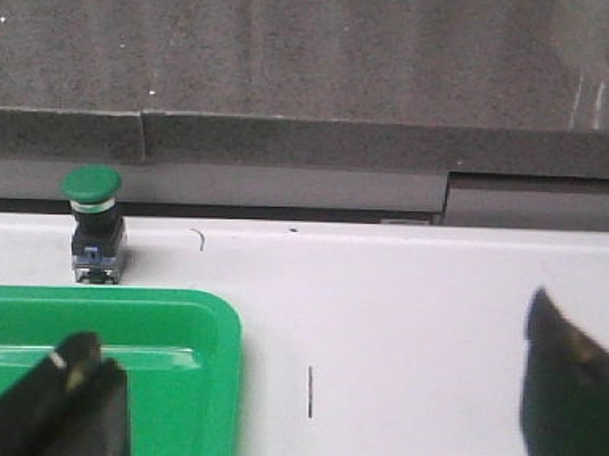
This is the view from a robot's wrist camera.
Work out how far the point at (59, 172) is from the camera's viewpoint.
58 centimetres.
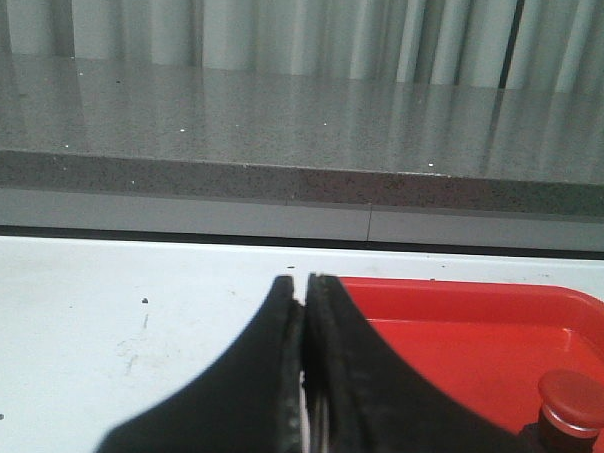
Work out how far the point at (484, 412) is from the camera's viewpoint.
35 centimetres.
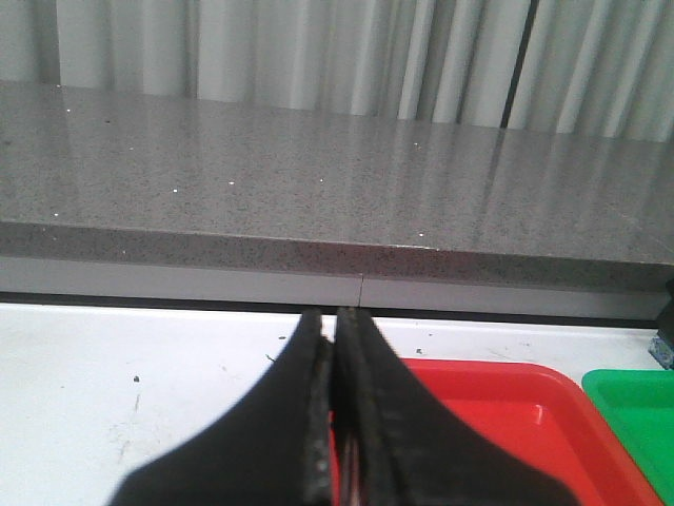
Work out how far the point at (537, 435) is from the camera's viewpoint.
46 centimetres.
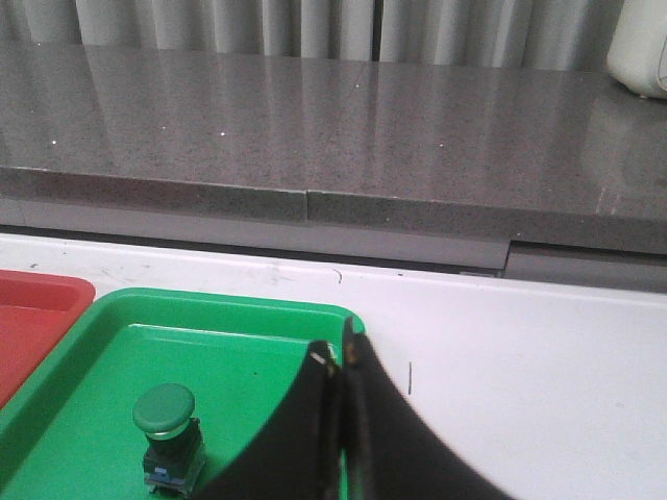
Work out how far the point at (560, 53) is from the camera's viewpoint.
102 centimetres.
